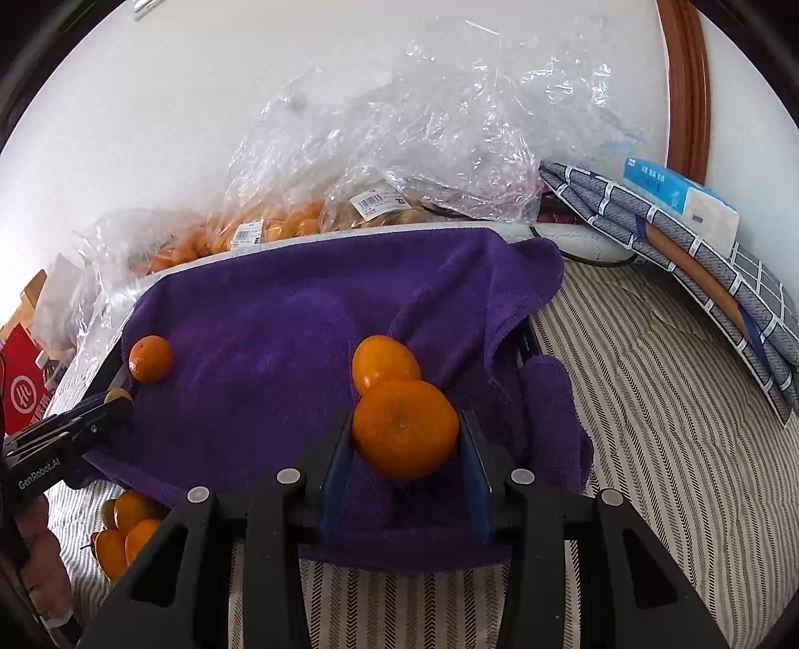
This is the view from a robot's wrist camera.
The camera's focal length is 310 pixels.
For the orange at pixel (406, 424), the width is 3.7 cm.
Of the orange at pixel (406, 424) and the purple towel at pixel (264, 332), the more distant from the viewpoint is the purple towel.
